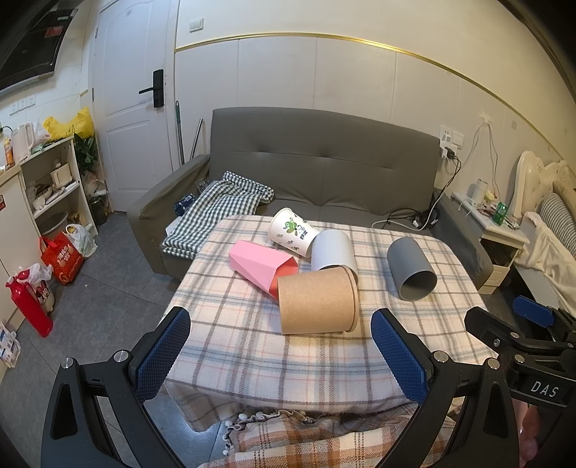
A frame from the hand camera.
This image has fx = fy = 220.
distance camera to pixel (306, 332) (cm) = 25.5
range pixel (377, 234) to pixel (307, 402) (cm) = 39.7
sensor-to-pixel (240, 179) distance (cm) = 102.3
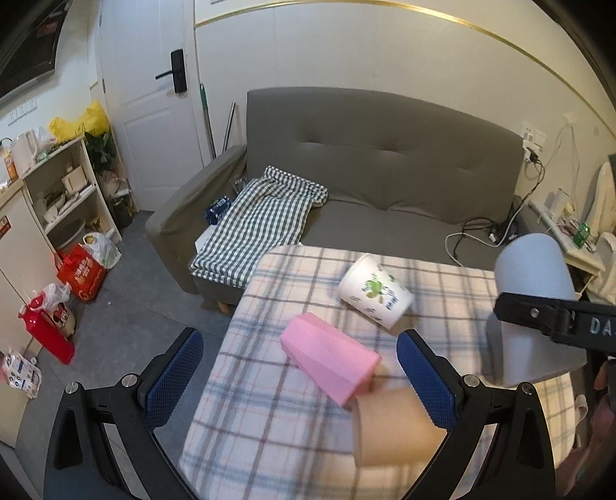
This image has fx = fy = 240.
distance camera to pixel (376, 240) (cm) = 72.6
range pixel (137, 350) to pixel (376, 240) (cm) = 101.1
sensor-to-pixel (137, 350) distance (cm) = 76.4
